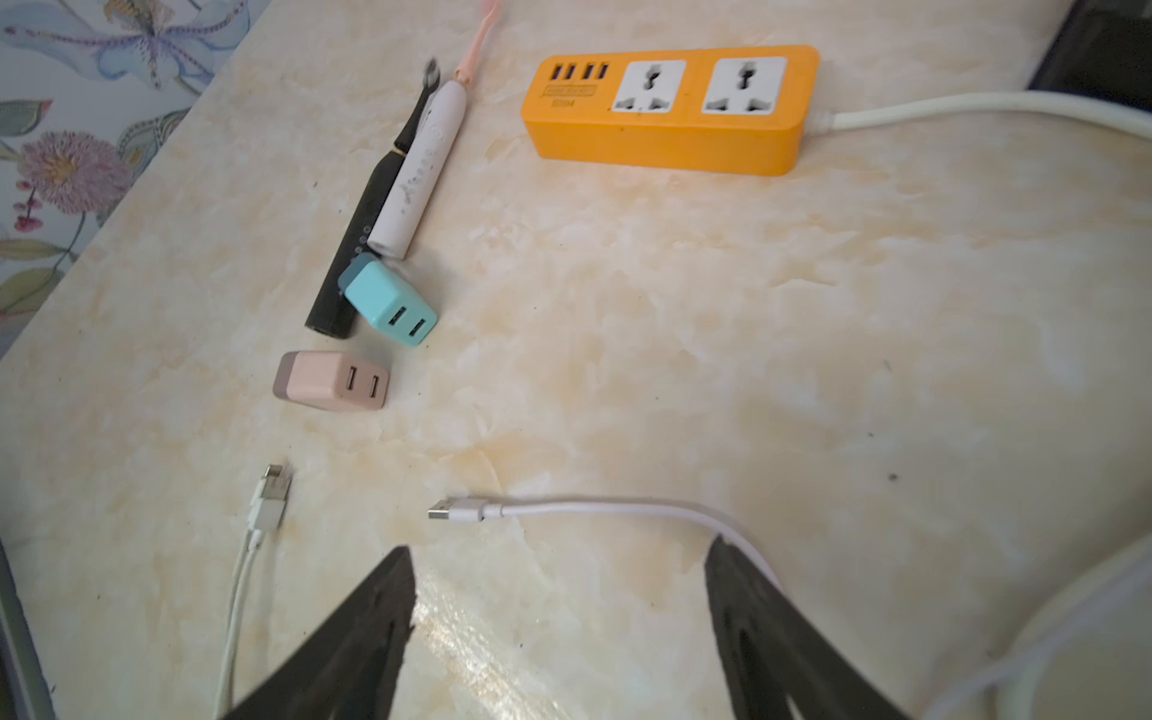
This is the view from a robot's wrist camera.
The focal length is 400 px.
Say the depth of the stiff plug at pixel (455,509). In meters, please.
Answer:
Depth: 0.210 m.
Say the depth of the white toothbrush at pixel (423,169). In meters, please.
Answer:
Depth: 0.286 m.
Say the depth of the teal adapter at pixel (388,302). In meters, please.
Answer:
Depth: 0.224 m.
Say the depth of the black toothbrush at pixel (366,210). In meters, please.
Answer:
Depth: 0.285 m.
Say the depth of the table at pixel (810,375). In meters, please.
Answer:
Depth: 0.180 m.
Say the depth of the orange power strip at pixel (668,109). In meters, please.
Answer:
Depth: 0.214 m.
